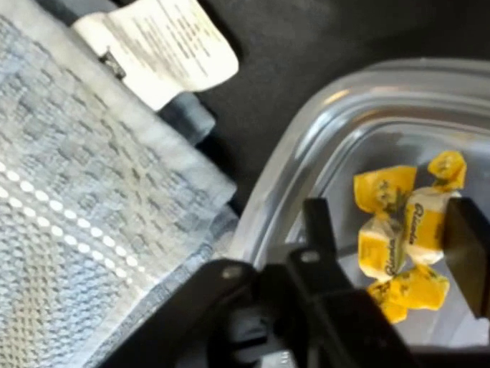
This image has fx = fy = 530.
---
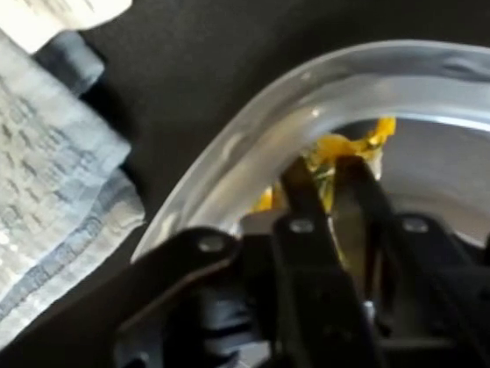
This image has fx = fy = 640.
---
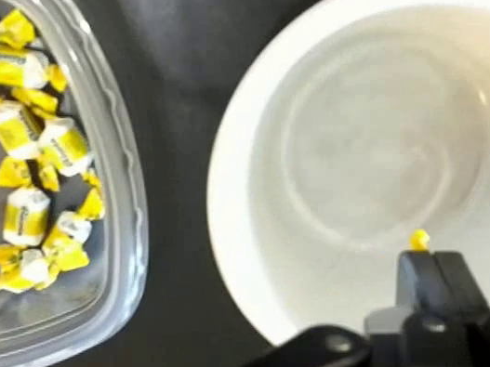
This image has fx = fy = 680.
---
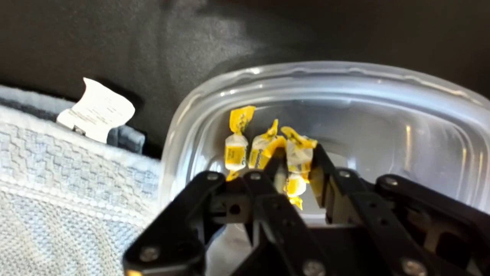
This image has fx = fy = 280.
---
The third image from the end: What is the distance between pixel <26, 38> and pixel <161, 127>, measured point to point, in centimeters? 4.9 cm
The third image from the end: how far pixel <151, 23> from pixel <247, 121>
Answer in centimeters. 3.7 cm
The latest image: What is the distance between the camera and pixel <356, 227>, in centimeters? 9.5 cm
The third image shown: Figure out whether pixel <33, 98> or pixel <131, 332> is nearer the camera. Pixel <33, 98>
